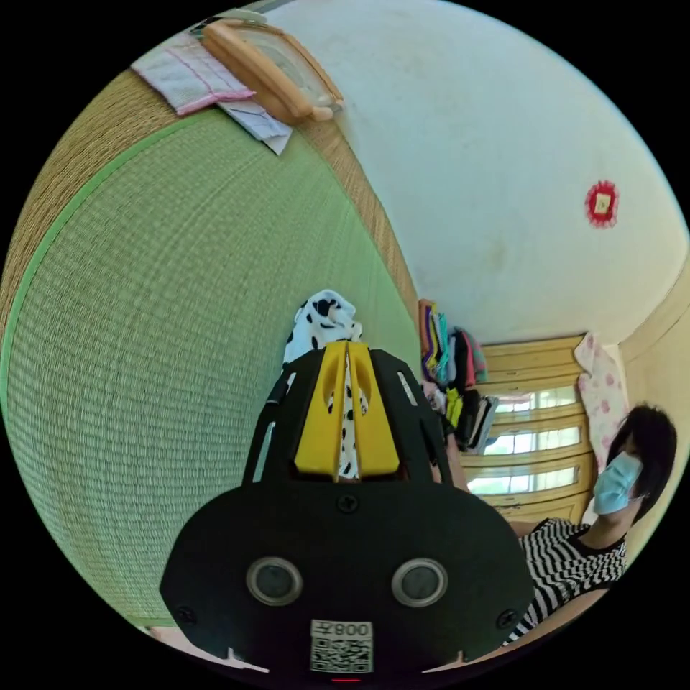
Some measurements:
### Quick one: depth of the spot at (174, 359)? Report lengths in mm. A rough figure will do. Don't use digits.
one hundred eighty-one millimetres

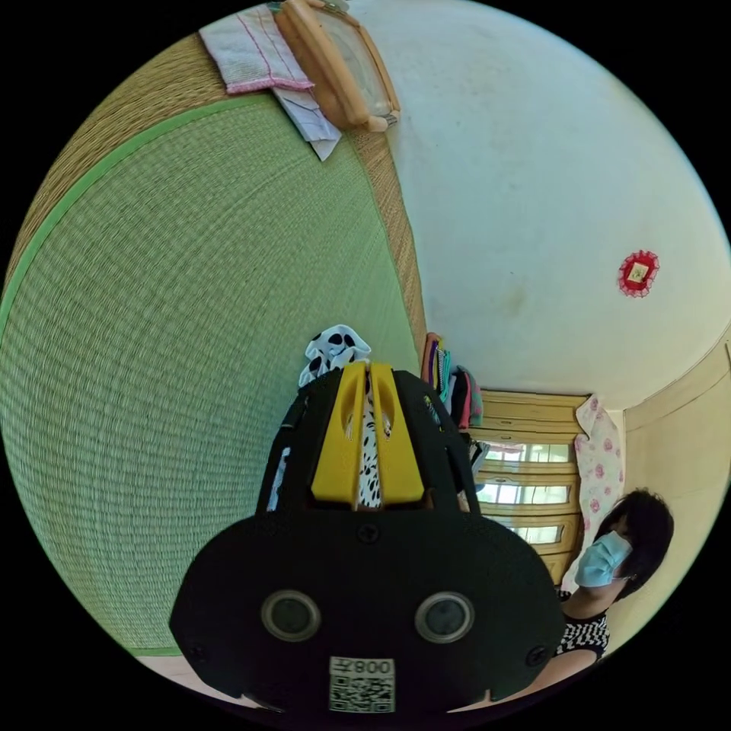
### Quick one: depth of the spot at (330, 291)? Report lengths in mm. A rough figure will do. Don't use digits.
four hundred twenty-four millimetres

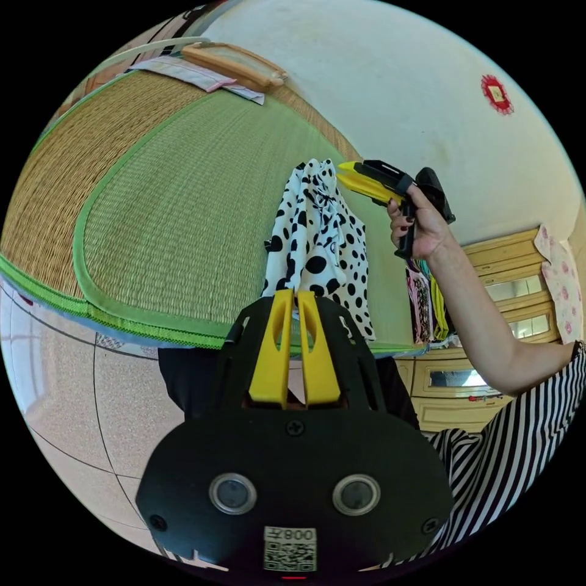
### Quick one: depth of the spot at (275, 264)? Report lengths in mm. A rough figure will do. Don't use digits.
three hundred thirty-four millimetres

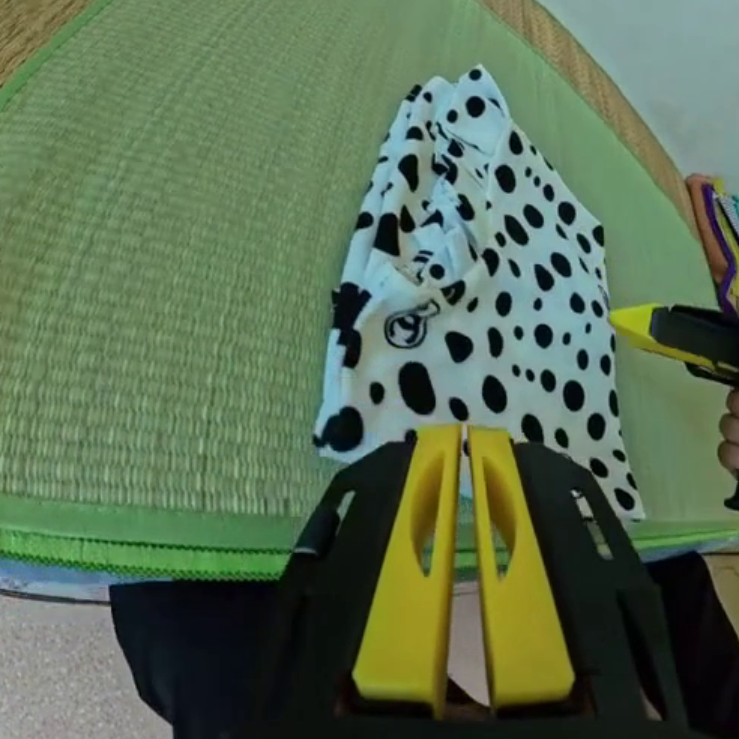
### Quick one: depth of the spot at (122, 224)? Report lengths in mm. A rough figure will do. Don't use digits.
two hundred eighty-five millimetres

